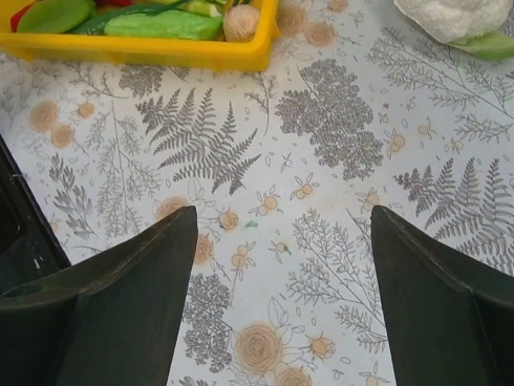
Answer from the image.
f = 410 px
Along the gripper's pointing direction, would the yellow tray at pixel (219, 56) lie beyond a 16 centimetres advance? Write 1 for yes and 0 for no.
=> 1
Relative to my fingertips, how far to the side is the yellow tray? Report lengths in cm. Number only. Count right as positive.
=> -6.2
